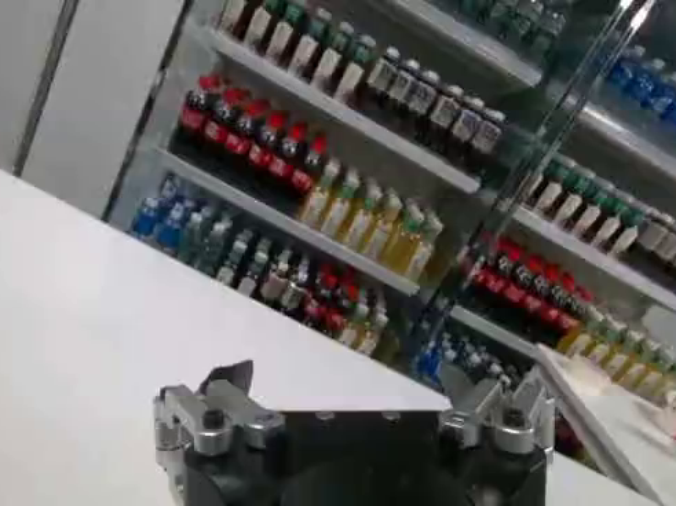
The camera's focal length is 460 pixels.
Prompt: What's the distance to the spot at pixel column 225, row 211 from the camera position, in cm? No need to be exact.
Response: ~152 centimeters

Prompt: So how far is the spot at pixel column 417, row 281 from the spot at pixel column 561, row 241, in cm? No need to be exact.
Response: ~46 centimeters

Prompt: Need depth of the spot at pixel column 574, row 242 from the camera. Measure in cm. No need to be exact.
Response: ~143 centimeters

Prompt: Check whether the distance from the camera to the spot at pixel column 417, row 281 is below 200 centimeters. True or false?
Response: true

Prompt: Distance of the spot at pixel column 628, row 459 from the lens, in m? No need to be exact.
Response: ~0.86 meters

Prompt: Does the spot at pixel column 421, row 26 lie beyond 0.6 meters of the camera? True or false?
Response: true

